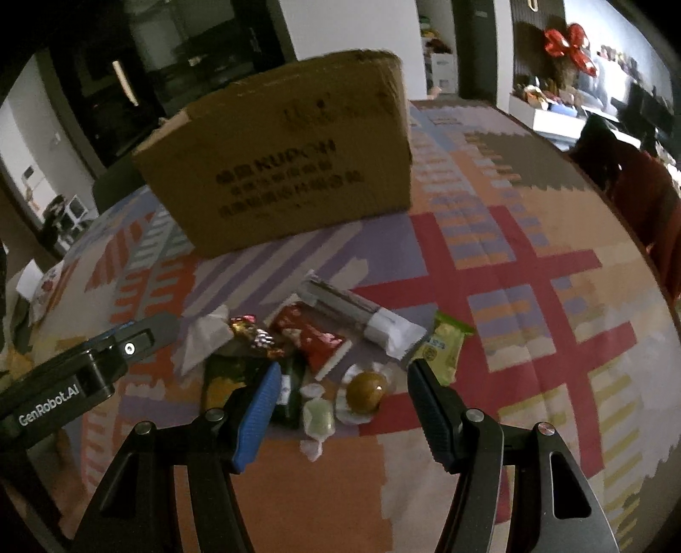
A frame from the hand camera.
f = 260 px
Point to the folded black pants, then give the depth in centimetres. Not in this picture.
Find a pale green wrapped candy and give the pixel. (x=317, y=415)
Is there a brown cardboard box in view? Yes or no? Yes.
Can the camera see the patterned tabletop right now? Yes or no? Yes.
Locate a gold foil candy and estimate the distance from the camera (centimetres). (x=251, y=334), 18.2 cm
